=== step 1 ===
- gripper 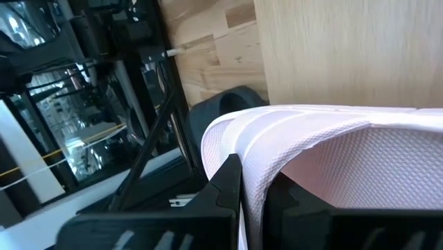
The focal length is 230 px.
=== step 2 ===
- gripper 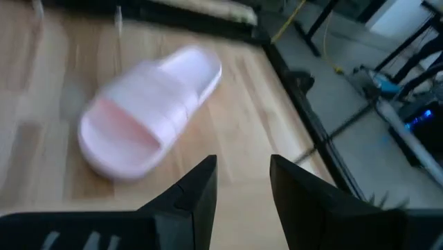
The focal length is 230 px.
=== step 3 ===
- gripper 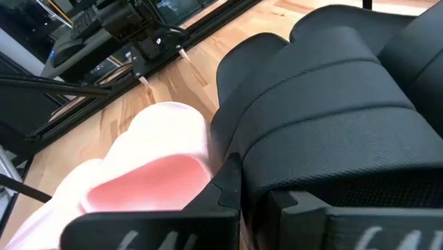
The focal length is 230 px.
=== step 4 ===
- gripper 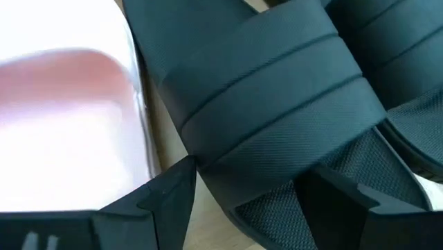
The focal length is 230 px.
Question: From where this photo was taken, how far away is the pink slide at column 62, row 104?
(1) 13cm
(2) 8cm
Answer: (1) 13cm

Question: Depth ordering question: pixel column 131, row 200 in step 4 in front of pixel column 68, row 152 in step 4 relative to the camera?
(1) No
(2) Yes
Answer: (2) Yes

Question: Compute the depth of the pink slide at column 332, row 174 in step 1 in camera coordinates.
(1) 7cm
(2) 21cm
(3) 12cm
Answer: (3) 12cm

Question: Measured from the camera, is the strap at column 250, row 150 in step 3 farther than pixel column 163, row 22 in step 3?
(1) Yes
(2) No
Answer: (2) No

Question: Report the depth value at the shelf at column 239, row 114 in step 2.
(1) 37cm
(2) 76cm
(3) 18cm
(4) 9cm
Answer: (1) 37cm

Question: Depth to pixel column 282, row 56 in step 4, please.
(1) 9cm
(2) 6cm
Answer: (1) 9cm

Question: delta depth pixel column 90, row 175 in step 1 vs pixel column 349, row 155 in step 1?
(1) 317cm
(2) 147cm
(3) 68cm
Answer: (1) 317cm

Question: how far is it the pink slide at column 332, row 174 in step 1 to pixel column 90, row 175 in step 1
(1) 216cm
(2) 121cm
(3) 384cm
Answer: (3) 384cm

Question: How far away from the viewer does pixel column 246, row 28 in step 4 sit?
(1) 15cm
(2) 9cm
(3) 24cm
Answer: (2) 9cm

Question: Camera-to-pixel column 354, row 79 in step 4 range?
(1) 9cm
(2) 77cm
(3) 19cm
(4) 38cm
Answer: (1) 9cm

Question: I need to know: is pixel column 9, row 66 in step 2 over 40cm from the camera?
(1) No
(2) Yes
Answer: (1) No

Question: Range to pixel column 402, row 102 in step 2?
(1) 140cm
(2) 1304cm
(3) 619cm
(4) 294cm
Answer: (4) 294cm

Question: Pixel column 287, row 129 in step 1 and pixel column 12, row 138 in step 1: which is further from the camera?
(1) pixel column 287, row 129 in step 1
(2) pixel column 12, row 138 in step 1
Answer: (2) pixel column 12, row 138 in step 1

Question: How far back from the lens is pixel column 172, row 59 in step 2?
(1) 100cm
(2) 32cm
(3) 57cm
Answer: (2) 32cm

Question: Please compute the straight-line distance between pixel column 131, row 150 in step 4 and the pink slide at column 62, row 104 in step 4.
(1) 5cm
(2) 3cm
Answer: (1) 5cm

